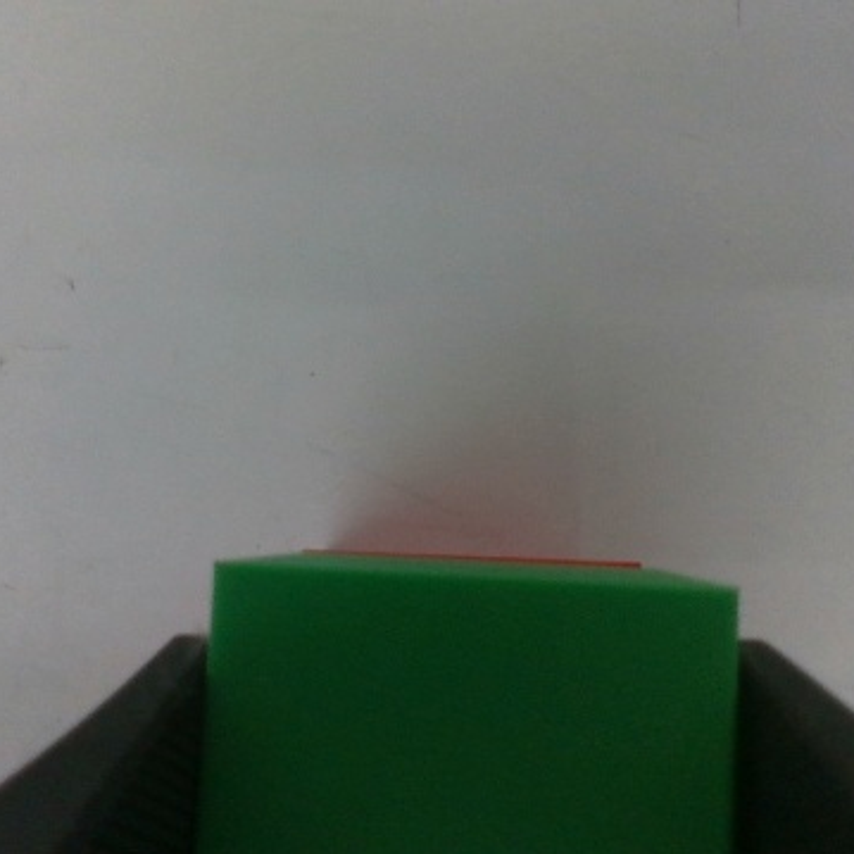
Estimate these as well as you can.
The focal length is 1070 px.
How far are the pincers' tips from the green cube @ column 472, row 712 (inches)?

0.7 in

